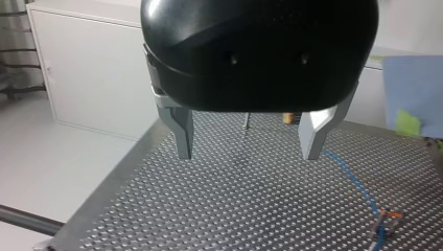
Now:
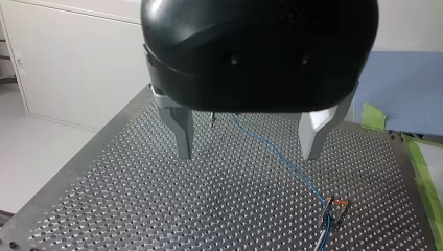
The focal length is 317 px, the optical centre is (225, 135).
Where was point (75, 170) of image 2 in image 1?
[119, 180]
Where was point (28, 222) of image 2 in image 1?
[78, 231]
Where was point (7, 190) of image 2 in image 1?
[39, 196]
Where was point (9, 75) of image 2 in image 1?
[38, 83]
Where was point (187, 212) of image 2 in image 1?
[229, 222]
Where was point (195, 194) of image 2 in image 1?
[236, 203]
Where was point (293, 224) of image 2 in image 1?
[336, 235]
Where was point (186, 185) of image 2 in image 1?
[226, 194]
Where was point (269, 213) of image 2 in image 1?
[311, 224]
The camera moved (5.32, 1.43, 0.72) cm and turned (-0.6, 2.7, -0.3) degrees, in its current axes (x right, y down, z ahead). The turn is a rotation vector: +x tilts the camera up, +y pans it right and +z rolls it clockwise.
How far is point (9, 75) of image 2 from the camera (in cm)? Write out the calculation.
Match in image 1: (38, 83)
Lens distortion: small
Corrected for the turn = (38, 83) rotated by (0.6, -2.7, 0.3) degrees = (17, 77)
Shift in x = 17 - 9 = 8 px, too small to triangulate
Depth by eye ≈ 211.3 cm
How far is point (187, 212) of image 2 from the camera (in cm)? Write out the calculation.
Match in image 1: (229, 222)
Lens distortion: small
Corrected for the turn = (229, 222) rotated by (0.6, -2.7, 0.3) degrees = (214, 218)
Shift in x = 214 - 187 = 27 px
Pixels from centre = 214 - 225 = -11 px
Depth = (focal length · move right - pixels from centre · move ahead) / shift = (317 · 5.32 - (-11) · 0.72) / 27 = (1686.44 - (-7.92)) / 27 = 1694.36 / 27 = 62.8 cm
